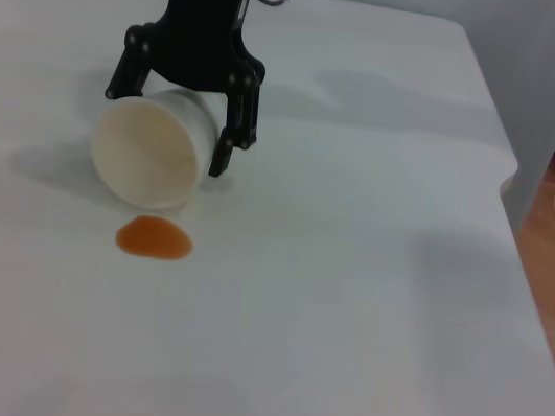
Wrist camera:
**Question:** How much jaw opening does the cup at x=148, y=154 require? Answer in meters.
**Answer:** 0.080

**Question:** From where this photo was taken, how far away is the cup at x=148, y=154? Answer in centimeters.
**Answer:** 39.8

